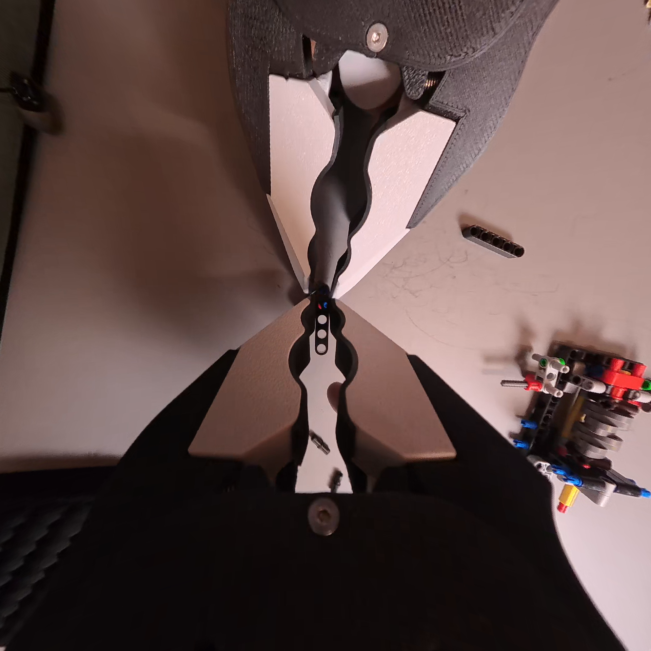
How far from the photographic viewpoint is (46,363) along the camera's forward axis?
181 mm

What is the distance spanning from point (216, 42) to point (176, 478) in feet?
0.715

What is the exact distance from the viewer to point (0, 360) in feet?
0.587

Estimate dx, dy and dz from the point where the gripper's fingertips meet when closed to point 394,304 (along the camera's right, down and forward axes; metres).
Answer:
(0.047, 0.000, 0.031)

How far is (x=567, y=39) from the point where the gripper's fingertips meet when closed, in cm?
21.0

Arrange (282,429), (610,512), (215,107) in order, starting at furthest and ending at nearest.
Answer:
(610,512), (215,107), (282,429)

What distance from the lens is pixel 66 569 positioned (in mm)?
45

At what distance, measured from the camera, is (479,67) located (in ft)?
0.270

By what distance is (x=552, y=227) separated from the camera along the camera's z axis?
17.8cm

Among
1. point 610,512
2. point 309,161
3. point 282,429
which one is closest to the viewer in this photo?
point 282,429

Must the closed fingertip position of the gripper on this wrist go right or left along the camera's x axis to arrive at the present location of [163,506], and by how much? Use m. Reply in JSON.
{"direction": "left", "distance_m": 0.032}

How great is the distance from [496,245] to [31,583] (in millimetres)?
380

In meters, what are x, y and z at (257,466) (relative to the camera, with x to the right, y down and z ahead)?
(-0.015, 0.031, 0.060)

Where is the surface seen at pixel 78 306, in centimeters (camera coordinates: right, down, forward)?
(-15.9, -1.2, 17.6)

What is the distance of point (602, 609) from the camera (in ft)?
0.761

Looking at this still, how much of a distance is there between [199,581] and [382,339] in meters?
0.080

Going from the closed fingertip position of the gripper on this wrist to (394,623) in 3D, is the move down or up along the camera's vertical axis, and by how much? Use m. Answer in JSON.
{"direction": "down", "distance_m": 0.056}

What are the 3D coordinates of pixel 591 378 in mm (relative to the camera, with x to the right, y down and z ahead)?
(181, 36, 186)

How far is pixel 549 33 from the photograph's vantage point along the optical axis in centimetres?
16.0

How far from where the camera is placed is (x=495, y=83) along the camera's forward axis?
0.277 ft

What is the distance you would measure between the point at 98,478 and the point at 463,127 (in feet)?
0.919

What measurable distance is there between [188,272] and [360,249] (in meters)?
0.114

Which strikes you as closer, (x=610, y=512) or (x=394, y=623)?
(x=394, y=623)

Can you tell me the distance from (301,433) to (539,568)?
0.170 ft

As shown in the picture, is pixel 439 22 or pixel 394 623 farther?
pixel 439 22

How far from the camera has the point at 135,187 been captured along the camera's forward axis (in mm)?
166

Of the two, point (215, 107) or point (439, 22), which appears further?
point (215, 107)
